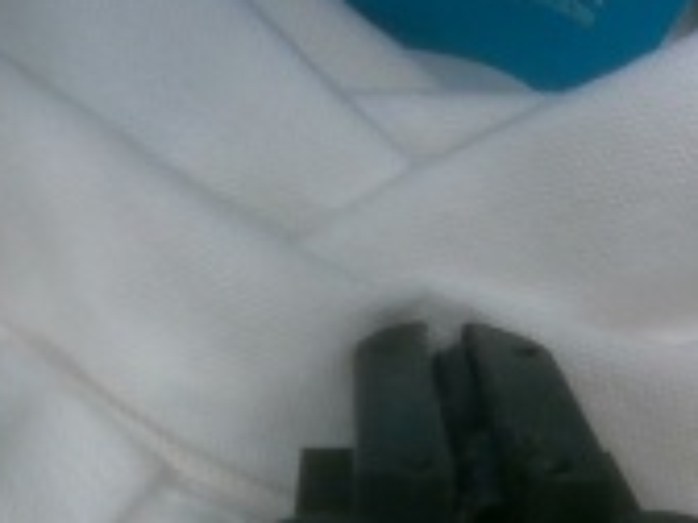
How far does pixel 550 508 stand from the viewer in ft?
0.243

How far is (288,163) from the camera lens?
0.402 feet

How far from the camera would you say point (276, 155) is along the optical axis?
0.123m

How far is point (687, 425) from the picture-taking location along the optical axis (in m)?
0.109

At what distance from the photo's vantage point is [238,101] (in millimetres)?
125

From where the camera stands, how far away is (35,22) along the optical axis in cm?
12.8

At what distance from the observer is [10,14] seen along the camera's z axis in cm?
12.8
